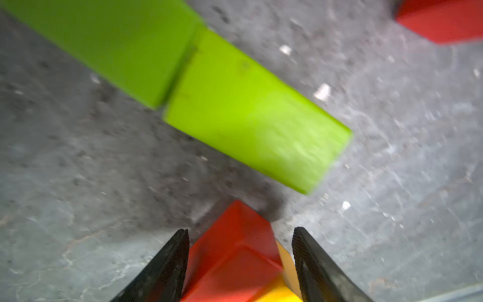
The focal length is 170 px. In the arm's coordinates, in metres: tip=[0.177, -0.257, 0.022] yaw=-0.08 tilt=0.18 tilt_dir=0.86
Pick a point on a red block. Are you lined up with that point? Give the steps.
Red block: pixel (234, 260)
Spot straight below the gripper: (241, 240)
Offset right in the picture: about -0.006 m
Offset up in the picture: about 0.008 m, after correcting for the viewing angle (in raw pixels, the point is below the landing spot)
Picture right, in the arm's axes = (cos(yaw), sin(yaw)) = (cos(-0.08), sin(-0.08)) = (0.997, -0.080)
Picture up, in the arm's axes = (-sin(yaw), cos(yaw)) = (0.080, 0.997)
Move = offset right * picture right + offset up * picture up = -0.006 * (0.997, -0.080) + 0.008 * (0.080, 0.997) = (-0.005, 0.008) m
Goal = tip + move = (0.177, -0.257) + (-0.005, 0.008) = (0.172, -0.249) m
Length of the move = sqrt((-0.005)^2 + 0.008^2) = 0.009 m
Lined up (within 0.02 m)? 0.009 < 0.02, so yes
